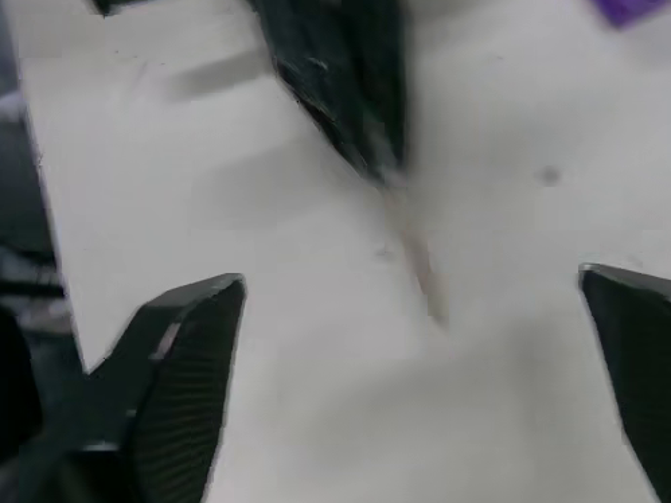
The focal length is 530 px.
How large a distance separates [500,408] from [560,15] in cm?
14.8

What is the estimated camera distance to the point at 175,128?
193 millimetres

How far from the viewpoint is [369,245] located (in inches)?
6.66

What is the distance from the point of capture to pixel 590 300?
0.322 ft

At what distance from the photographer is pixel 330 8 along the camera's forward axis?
0.138m

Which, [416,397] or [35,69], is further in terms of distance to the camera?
[35,69]

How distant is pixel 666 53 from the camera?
0.185m

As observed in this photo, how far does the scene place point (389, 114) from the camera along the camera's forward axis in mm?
130

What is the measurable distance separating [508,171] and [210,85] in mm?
112

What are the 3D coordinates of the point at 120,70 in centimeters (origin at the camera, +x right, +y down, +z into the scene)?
(-8.2, -6.9, 20.3)

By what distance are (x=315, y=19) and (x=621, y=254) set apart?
0.114 metres

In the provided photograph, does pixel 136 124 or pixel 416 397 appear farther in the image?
pixel 136 124

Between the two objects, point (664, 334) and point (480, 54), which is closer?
point (664, 334)

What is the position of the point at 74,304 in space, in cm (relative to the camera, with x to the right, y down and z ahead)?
(-8.5, 1.7, 17.6)

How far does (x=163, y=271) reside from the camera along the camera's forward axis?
0.175m

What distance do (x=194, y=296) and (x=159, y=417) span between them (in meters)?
0.022

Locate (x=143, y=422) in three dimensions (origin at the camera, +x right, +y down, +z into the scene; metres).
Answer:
(-0.021, 0.019, 0.060)

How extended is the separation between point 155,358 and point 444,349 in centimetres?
10.2

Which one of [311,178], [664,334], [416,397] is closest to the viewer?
[664,334]

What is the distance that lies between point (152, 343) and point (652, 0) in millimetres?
213

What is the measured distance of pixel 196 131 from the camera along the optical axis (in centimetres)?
19.1

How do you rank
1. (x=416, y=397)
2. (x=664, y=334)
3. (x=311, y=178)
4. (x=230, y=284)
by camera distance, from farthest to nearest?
1. (x=311, y=178)
2. (x=416, y=397)
3. (x=230, y=284)
4. (x=664, y=334)

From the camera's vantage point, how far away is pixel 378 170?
131 millimetres
